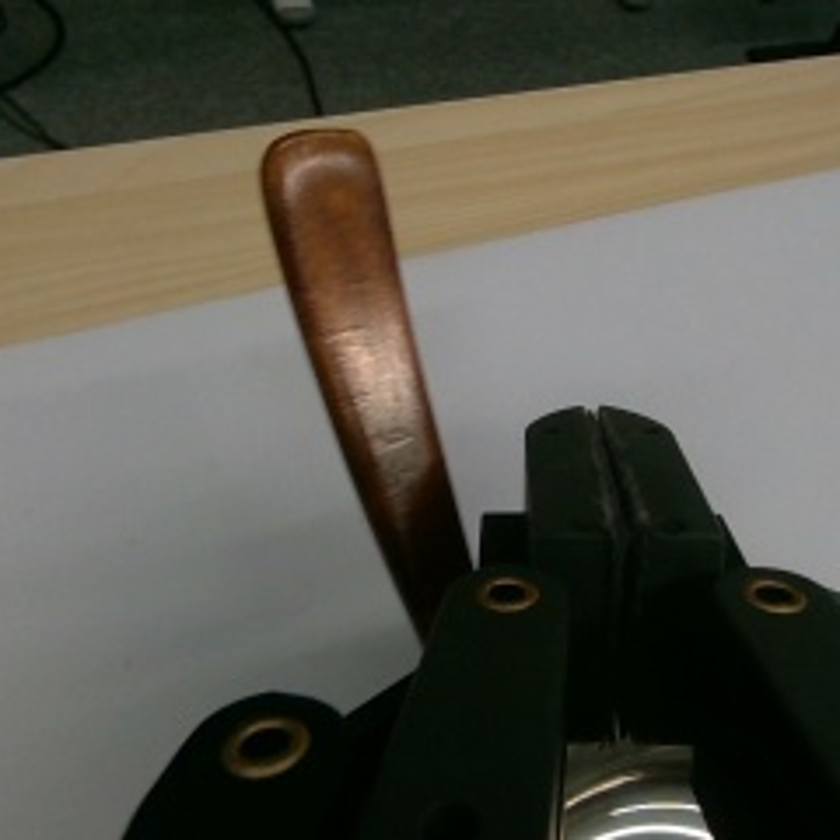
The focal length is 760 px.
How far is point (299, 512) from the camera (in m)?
0.17
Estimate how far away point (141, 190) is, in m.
0.24
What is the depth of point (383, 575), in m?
0.17
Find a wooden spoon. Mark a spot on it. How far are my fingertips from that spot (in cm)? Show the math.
Where the fingertips would meet: pixel (589, 470), depth ≈ 11.4 cm
Wooden spoon: pixel (362, 369), depth ≈ 8.6 cm
Ahead = object depth − fingertip depth = 8.6 − 11.4 = -2.8 cm
Right of the fingertips ≈ -2.8 cm
Down from the fingertips ≈ -1.3 cm
Distance = √(ahead² + right² + down²) = √((-2.8)² + (-2.8)² + (-1.3)²) = 4.2 cm
